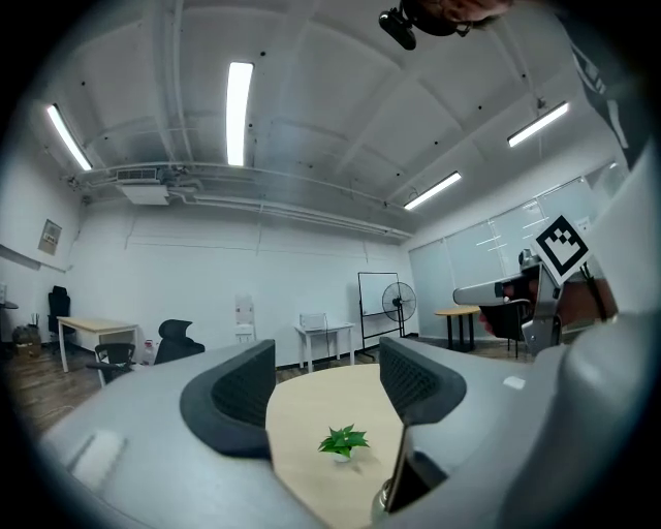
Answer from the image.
The spot at (440, 319) lies at roughly 3.06 m from the camera.
The estimated distance from the spot at (440, 319) to the spot at (196, 263) is 4.98 m.
In this image, the depth of the spot at (368, 333) is roughly 3.06 m.
Seen from the camera, the spot at (442, 165) lies at a depth of 2.58 m.
The photo places the spot at (229, 289) at a depth of 2.19 m.
The range from the camera to the spot at (255, 154) is 2.20 m.
Along the camera's viewing axis, the spot at (258, 278) is 2.46 m out.
